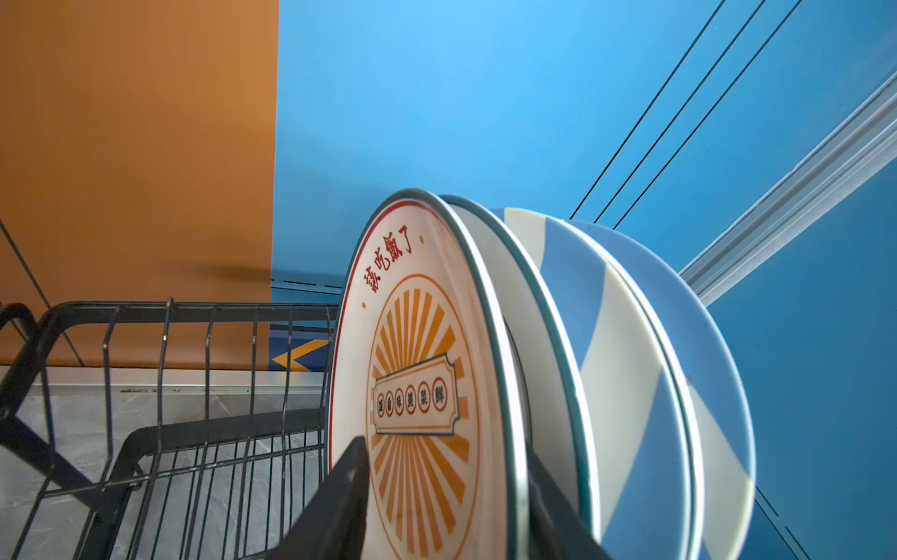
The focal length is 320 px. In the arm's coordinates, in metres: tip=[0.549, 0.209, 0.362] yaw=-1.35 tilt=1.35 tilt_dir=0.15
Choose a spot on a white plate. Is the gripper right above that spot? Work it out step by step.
White plate: at (562, 440)
Spot straight below the gripper: (434, 450)
Offset right in the image ≈ 0.023 m
Offset up in the image ≈ -0.005 m (measured in the arm's xy plane; from this camera angle, the point appears above the landing spot)
Image right, in the arm's axes = (cos(yaw), sin(yaw)) = (cos(-1.35), sin(-1.35)) = (0.219, -0.976)
Image up, in the arm's axes = (-sin(yaw), cos(yaw)) = (0.976, 0.219)
Move = offset right × image right + offset up × image up = 0.023 × (0.219, -0.976) + (-0.005) × (0.976, 0.219) = (0.000, -0.024) m
Goal = tip + move = (0.549, 0.209) + (0.000, -0.024) = (0.549, 0.185) m
Length of the move = √(0.000² + (-0.024)²) = 0.024 m
Lined up (within 0.02 m)? 0.024 ≥ 0.02, so no
